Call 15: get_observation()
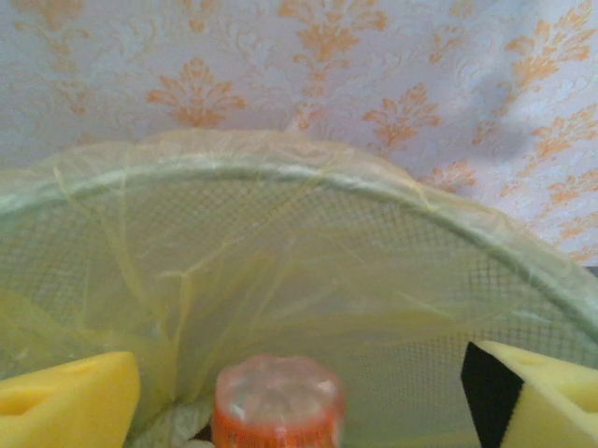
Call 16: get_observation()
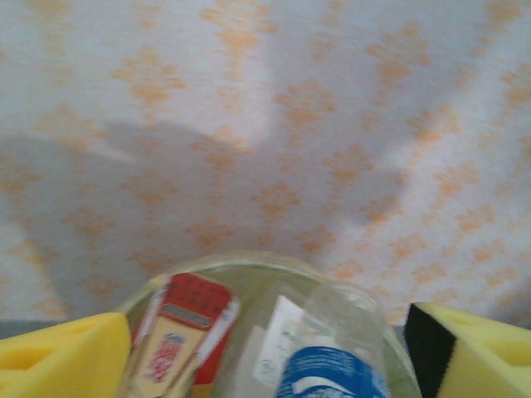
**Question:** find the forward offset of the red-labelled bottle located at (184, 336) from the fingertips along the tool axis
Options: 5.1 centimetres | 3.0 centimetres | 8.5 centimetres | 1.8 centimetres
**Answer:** 8.5 centimetres

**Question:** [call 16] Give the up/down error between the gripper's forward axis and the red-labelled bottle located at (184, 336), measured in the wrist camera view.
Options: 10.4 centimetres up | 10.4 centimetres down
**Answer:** 10.4 centimetres down

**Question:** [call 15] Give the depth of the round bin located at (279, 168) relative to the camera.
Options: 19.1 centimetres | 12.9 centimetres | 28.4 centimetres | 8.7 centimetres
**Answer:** 12.9 centimetres

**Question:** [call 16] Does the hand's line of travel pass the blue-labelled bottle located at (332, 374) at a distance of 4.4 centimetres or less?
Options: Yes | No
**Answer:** No

